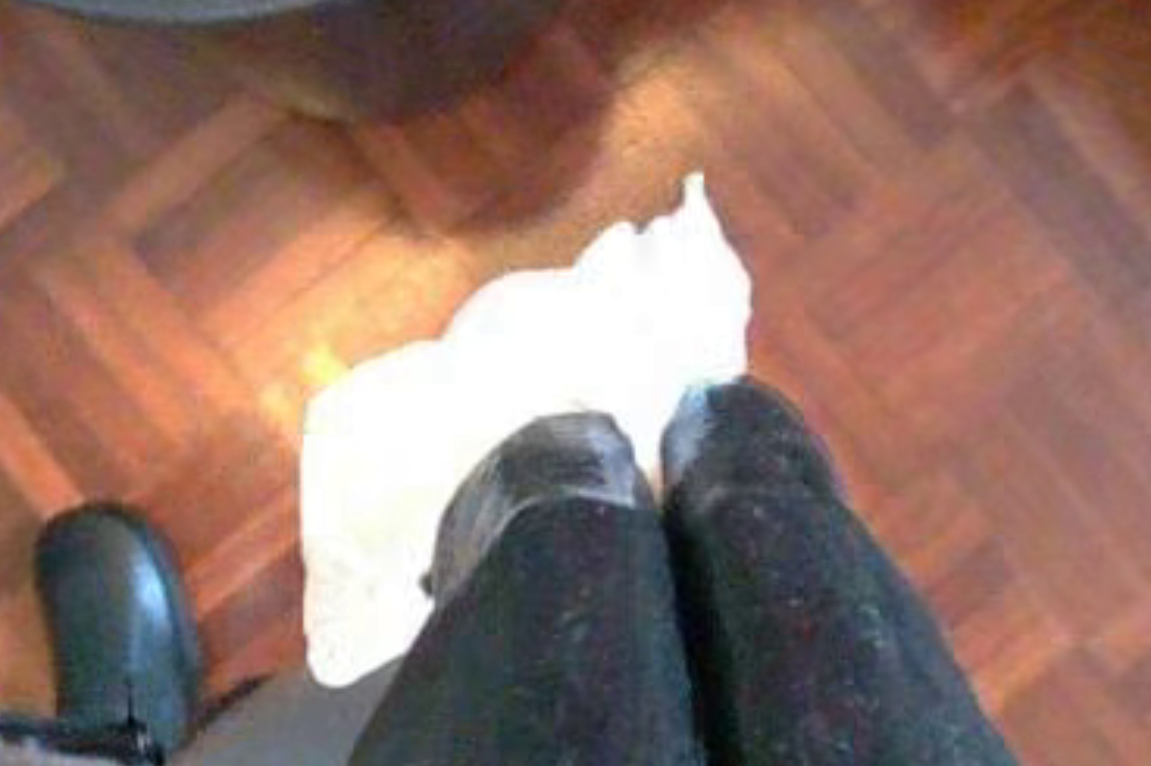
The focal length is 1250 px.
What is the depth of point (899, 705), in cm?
6.0
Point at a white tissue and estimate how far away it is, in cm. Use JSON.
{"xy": [620, 329], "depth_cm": 10.9}
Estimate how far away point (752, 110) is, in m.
0.643
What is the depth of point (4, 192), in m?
0.647
